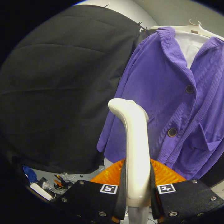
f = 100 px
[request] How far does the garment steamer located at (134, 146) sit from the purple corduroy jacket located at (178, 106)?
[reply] 150 millimeters.
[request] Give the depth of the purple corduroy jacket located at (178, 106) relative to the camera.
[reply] 187 millimeters.
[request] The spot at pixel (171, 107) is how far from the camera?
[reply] 200 millimeters.
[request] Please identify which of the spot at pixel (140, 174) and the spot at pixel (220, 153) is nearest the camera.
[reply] The spot at pixel (140, 174).
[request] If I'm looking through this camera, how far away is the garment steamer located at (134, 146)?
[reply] 117 millimeters.
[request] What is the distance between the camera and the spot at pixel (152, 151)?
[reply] 215 millimeters.
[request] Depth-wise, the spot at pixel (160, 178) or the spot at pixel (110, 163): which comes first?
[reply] The spot at pixel (160, 178).
